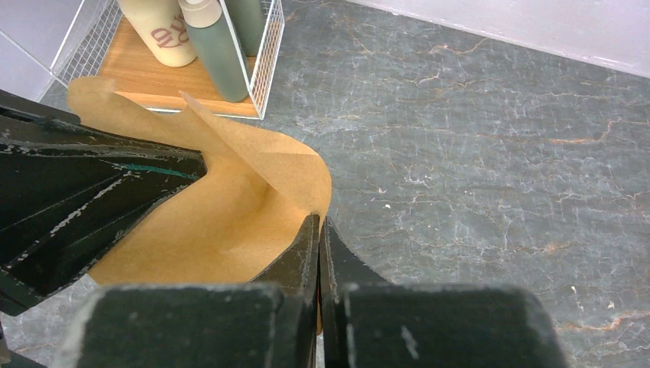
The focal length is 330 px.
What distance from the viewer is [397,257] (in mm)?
455

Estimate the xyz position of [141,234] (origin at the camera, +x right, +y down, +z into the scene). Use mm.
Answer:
(-80, 22, 144)

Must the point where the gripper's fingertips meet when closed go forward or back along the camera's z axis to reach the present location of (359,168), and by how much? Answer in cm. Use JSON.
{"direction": "forward", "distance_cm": 34.9}

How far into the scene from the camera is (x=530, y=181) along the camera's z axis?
0.486m

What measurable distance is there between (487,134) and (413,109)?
0.393ft

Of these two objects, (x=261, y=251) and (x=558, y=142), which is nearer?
(x=261, y=251)

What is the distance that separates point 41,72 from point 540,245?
2.814 feet

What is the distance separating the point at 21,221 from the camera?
10.9cm

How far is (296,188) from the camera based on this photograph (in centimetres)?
14.2

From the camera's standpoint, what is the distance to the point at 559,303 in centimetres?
43.2

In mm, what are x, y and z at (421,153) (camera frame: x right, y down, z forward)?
(149, -47, 505)

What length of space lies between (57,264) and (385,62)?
21.20 inches

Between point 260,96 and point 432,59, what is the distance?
0.298m

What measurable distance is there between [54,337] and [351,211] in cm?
43.1

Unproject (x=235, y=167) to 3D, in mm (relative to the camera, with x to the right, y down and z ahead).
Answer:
(-43, -8, 162)

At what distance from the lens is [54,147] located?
10.0 cm

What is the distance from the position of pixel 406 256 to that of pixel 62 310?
1.555ft

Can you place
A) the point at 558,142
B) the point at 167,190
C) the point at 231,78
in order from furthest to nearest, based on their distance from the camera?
1. the point at 558,142
2. the point at 231,78
3. the point at 167,190

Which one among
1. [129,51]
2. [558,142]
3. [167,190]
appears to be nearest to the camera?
[167,190]

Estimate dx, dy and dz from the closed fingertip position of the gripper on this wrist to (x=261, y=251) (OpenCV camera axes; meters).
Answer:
(-0.028, 0.014, 0.010)

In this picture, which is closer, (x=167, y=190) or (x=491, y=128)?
(x=167, y=190)

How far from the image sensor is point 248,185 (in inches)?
6.59

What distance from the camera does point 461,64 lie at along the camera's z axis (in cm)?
55.4

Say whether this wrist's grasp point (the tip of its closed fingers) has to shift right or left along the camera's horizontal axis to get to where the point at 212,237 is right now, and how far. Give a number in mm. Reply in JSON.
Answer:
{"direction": "left", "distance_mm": 52}

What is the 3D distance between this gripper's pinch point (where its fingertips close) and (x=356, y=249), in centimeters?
32.3

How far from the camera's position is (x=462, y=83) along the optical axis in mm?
543

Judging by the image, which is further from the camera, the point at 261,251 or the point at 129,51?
the point at 129,51
